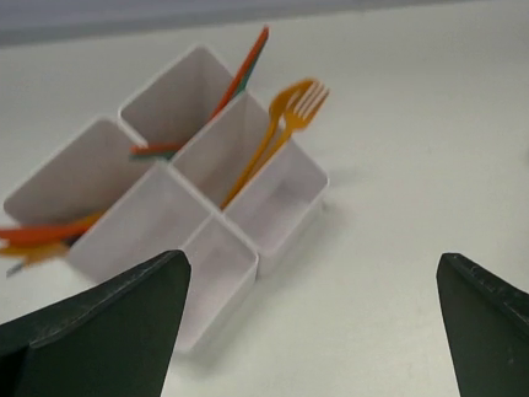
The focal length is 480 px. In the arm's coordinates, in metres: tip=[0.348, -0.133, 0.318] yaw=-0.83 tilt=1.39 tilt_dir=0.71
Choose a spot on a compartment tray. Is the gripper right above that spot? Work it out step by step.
Compartment tray: pixel (286, 199)
Where the gripper would land: (261, 391)
Offset right in the image ≈ 0.011 m
Offset up in the image ≈ 0.180 m
Image right, in the arm's axes = (cos(yaw), sin(yaw)) = (cos(-0.83), sin(-0.83)) = (0.675, -0.738)
Image up, in the arm's axes = (-sin(yaw), cos(yaw)) = (0.738, 0.675)
Move = offset right × image right + offset up × image up = 0.011 × (0.675, -0.738) + 0.180 × (0.738, 0.675) = (0.140, 0.113) m
Goal = tip + move = (0.348, -0.133) + (0.140, 0.113) = (0.488, -0.020) m
Distance to move = √(0.140² + 0.113²) = 0.180 m
Lined up (within 0.02 m)? 0.180 ≥ 0.02, so no
